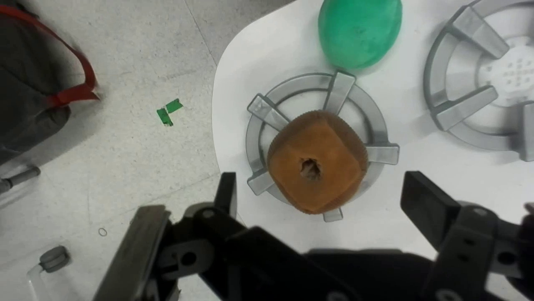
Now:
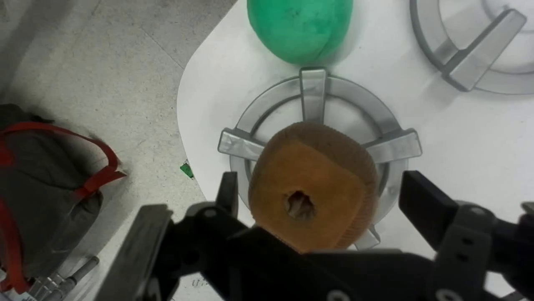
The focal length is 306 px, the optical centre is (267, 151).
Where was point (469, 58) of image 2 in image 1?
[453, 108]
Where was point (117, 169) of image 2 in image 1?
[93, 90]
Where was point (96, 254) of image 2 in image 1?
[39, 165]
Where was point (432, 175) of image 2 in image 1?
[395, 182]
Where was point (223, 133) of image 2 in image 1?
[257, 96]
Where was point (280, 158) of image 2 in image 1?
[309, 131]
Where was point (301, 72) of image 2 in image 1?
[337, 72]
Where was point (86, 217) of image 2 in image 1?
[49, 126]
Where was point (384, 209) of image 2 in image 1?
[353, 196]
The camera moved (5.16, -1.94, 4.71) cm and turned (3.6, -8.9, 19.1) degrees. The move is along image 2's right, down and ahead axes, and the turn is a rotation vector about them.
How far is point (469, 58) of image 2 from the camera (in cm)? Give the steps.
Same point in image 1: (453, 108)
Lens distortion: small
Corrected for the turn = (453, 108) rotated by (-3.6, 8.9, -19.1) degrees = (496, 51)
Parallax in x = 496 - 469 = 27 px
Pixels from centre = 496 - 267 = 229 px
Depth = (focal length · move right - pixels from centre · move ahead) / parallax = (306 · 5.16 - 229 · 4.71) / 27 = (1578.96 - 1078.59) / 27 = 500.37 / 27 = 18.5 cm
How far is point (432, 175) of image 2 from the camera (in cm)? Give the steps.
Same point in image 1: (395, 182)
Lens distortion: small
Corrected for the turn = (395, 182) rotated by (-3.6, 8.9, -19.1) degrees = (462, 149)
Parallax in x = 462 - 432 = 30 px
Pixels from centre = 462 - 267 = 195 px
Depth = (focal length · move right - pixels from centre · move ahead) / parallax = (306 · 5.16 - 195 · 4.71) / 30 = (1578.96 - 918.45) / 30 = 660.51 / 30 = 22.0 cm
